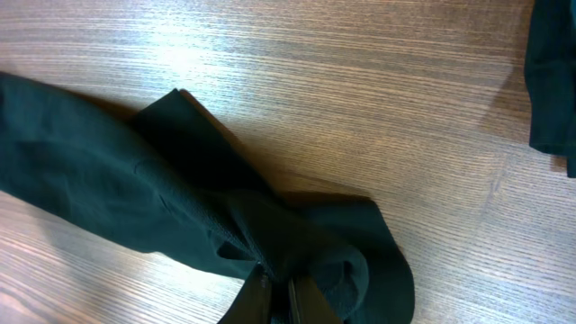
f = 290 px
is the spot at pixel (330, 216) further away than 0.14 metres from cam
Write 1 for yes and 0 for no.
1
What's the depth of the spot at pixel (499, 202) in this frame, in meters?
0.22 metres, roughly.
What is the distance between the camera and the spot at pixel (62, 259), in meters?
0.40 metres or so.
